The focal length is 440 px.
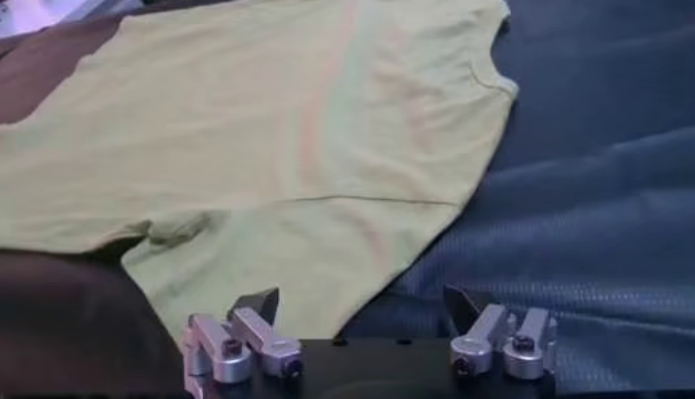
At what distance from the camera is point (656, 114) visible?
308 mm

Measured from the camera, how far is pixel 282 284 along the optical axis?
27.4 centimetres

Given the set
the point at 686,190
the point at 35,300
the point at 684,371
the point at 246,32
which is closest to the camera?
the point at 684,371

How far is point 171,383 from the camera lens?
0.803 feet

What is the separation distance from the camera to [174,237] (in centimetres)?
31.5

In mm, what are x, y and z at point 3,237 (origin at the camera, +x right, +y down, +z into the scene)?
(-290, 32, 366)

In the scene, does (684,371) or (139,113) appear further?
(139,113)

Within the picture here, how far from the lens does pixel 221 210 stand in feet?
1.074

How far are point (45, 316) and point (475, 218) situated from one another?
294mm

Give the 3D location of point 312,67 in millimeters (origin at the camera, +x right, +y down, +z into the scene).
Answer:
(-36, -134, 448)

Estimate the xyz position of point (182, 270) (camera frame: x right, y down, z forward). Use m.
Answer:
(-0.112, 0.048, 0.297)

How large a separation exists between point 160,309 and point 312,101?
0.220 m

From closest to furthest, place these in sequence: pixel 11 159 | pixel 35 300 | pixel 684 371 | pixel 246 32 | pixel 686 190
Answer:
pixel 684 371
pixel 686 190
pixel 35 300
pixel 11 159
pixel 246 32

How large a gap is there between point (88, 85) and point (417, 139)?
435 millimetres

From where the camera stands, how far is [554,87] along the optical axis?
1.154 feet

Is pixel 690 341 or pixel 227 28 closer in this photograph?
pixel 690 341

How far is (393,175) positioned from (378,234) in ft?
0.173

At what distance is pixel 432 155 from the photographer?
0.322m

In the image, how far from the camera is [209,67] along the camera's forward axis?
49.8 centimetres

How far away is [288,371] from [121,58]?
562 mm

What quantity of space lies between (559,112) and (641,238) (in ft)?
0.401

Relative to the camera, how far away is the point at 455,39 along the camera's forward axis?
1.392ft

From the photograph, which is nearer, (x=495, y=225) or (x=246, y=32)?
(x=495, y=225)
